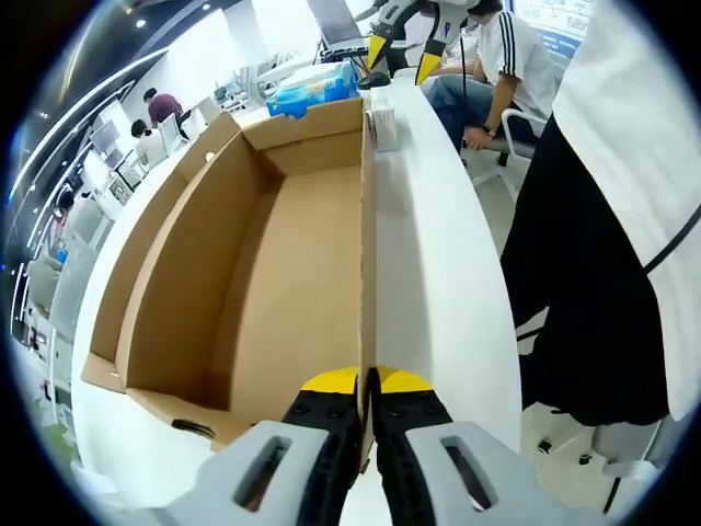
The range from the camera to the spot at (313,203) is 9.6 inches.
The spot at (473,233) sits 7.7 inches from the camera.
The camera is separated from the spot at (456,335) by 6.1 inches.
